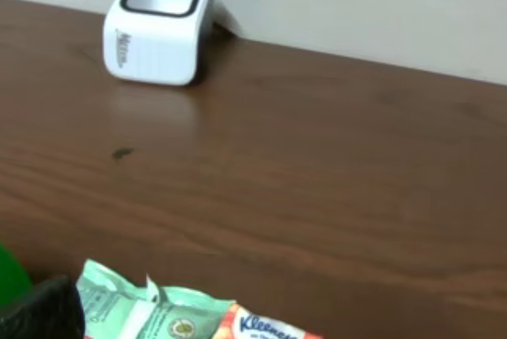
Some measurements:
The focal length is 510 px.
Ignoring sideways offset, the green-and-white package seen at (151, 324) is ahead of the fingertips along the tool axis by 10 centimetres.
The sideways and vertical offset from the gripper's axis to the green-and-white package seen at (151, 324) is 8 centimetres left and 11 centimetres down.
